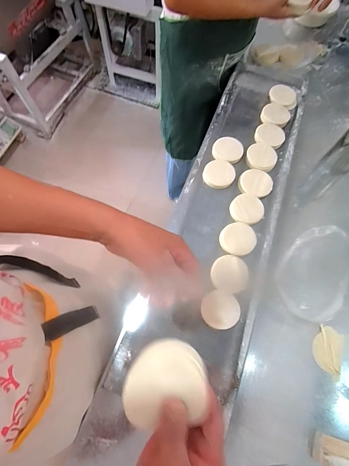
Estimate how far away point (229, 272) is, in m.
0.599
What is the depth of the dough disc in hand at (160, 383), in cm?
26.1
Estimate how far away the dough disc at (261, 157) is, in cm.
74.4
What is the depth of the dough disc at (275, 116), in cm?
81.1
